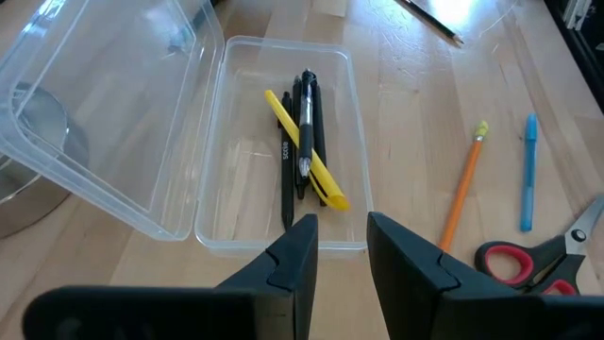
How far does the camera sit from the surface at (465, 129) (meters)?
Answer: 0.323 meters
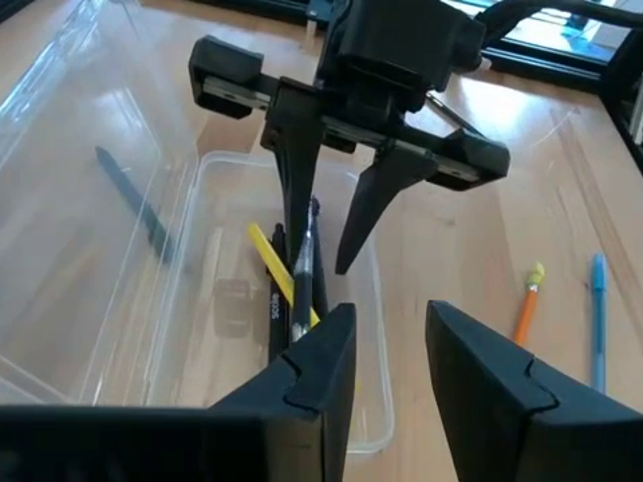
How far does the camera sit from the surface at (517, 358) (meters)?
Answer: 0.071 meters
